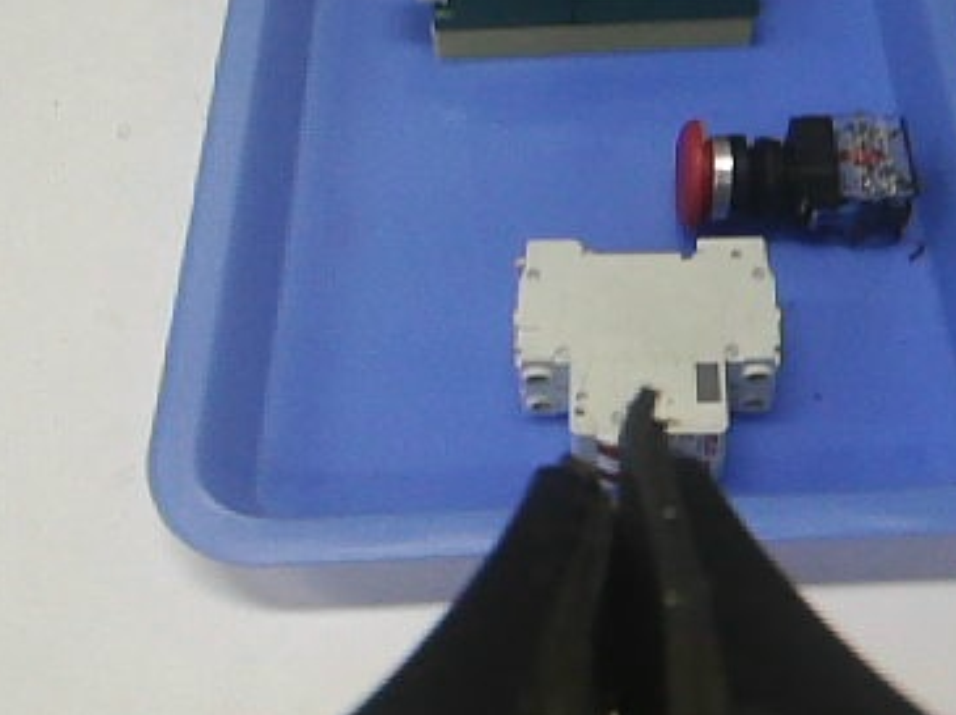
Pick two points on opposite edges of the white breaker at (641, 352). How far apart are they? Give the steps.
Physical span ≈ 7.7 cm
Opposite edges: (514, 352), (781, 352)
Span in the image = 781 - 514 = 267 px
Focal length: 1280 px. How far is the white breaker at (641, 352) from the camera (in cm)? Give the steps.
Depth = focal length × physical span / span in the image = 1280 × 7.7 / 267 = 36.9 cm
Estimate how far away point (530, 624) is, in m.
0.09
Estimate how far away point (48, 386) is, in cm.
40.9
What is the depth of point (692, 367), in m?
0.36
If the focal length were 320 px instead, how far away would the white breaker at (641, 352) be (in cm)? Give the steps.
Depth = focal length × physical span / span in the image = 320 × 7.7 / 267 = 9.2 cm
